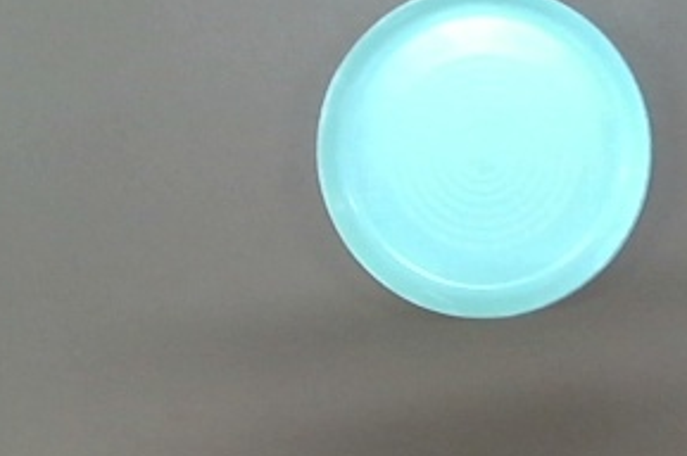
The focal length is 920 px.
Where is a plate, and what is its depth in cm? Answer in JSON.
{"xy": [486, 136], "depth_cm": 52.4}
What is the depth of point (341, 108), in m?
0.523
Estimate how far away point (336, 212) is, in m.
0.536
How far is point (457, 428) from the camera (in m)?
0.564
